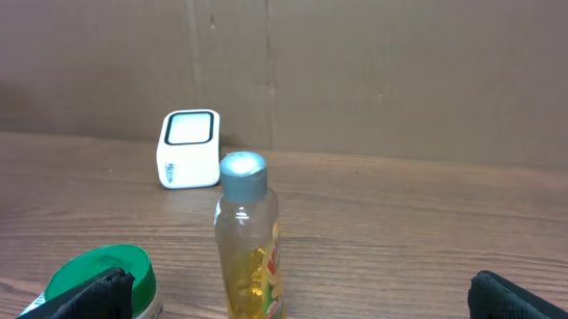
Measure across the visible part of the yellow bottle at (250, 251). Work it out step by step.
Actual size ≈ 4.1 cm
Edge pixels: (219, 253), (277, 250)
Size in the image = √((277 - 219)² + (253 - 250)²) = 58 px
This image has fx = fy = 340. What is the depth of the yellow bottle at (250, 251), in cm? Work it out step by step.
Depth = focal length · actual size / size in the image = 340 · 4.1 / 58 = 24.0 cm
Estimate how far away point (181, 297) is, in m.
0.324
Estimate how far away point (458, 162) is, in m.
0.607
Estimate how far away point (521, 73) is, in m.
0.531
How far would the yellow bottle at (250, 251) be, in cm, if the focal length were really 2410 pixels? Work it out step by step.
Depth = focal length · actual size / size in the image = 2410 · 4.1 / 58 = 170.4 cm
